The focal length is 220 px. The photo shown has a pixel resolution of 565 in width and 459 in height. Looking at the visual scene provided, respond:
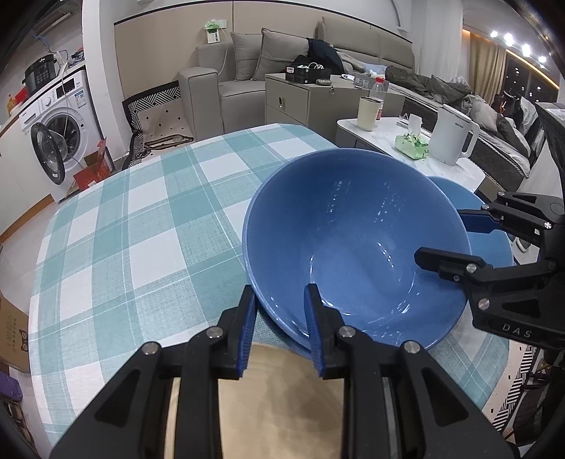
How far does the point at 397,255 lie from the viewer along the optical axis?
0.593 feet

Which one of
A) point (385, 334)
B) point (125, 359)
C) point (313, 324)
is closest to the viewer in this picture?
point (313, 324)

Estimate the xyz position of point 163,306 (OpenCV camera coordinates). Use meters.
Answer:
(-0.128, 0.078, 0.203)

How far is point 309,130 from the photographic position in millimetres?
488

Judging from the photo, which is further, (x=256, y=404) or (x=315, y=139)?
(x=315, y=139)

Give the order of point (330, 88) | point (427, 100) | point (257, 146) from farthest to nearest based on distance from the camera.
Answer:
point (427, 100) > point (330, 88) > point (257, 146)

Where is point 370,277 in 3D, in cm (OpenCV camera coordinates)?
(8.1, 3.8, 18.2)

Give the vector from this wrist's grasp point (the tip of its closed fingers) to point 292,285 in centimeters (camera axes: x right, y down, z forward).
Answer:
(0.9, 0.3, 2.9)

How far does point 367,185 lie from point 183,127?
1.941 m

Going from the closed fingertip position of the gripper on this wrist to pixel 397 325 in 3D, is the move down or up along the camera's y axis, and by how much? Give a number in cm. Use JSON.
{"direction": "down", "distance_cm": 3.3}

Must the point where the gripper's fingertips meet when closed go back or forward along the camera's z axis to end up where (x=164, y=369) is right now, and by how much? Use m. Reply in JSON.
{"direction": "back", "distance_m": 0.072}

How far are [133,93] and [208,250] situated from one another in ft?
6.489

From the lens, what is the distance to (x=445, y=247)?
142 millimetres

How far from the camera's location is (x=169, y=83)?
1344mm

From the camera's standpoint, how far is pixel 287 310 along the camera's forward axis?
132 millimetres

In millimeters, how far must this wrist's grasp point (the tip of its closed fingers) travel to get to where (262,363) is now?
66

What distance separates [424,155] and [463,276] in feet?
2.464

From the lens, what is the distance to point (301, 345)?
105 mm

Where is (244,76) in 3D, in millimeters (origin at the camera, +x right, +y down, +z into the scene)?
(-290, -1275, 1391)

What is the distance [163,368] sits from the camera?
59 mm

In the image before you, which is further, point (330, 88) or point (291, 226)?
point (330, 88)

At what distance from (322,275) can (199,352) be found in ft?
0.454

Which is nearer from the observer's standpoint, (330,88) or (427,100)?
(330,88)

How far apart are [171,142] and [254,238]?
1.678 metres

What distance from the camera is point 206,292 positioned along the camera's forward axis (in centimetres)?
21.8

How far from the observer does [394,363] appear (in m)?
0.061

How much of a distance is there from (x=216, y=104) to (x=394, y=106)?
1.056 m
